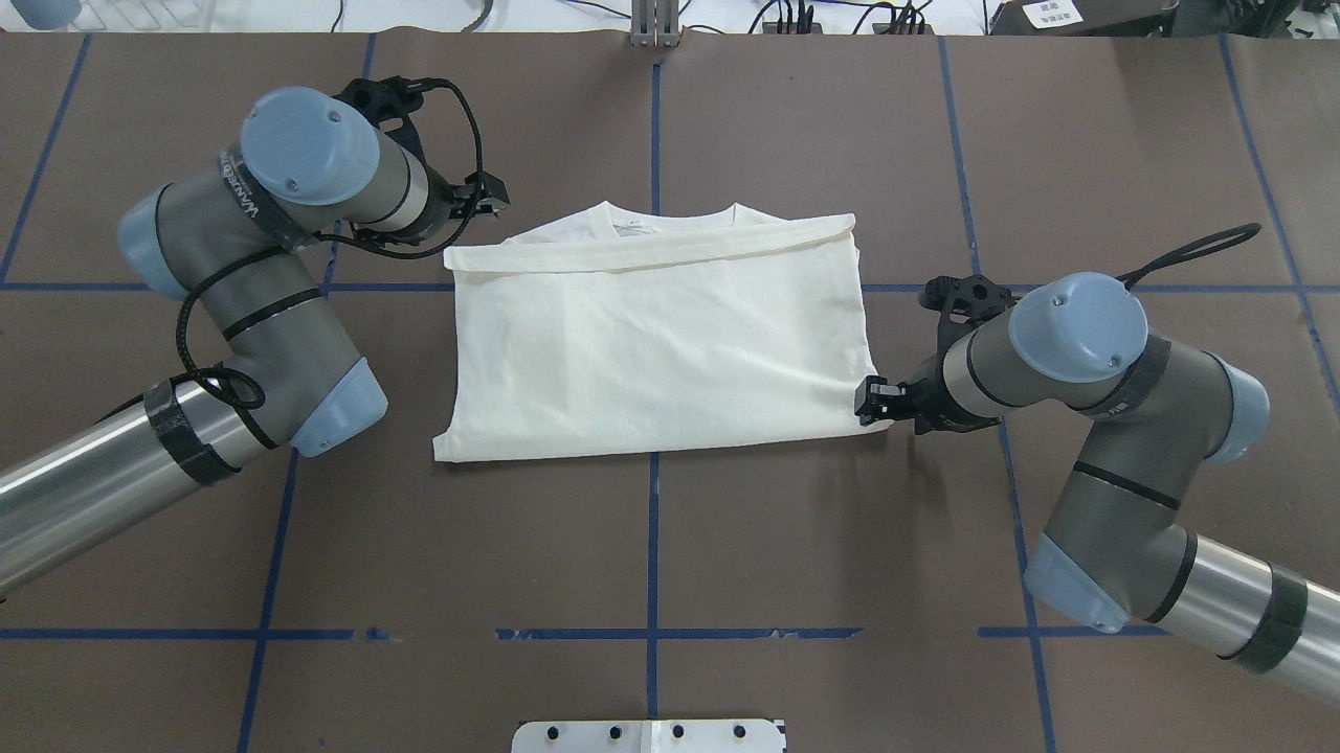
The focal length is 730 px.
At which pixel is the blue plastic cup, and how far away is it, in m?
(40, 15), 1.077 m
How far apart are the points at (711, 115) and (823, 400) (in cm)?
43.0
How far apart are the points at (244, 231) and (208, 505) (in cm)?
42.3
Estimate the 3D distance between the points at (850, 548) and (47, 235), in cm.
104.1
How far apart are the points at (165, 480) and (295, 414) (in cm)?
9.2
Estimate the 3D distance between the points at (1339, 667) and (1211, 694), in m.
0.316
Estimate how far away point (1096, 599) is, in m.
0.530
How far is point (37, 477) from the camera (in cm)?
47.9
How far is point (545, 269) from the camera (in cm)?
88.8
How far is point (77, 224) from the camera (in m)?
0.918
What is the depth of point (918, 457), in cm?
82.6
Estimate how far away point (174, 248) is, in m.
0.513
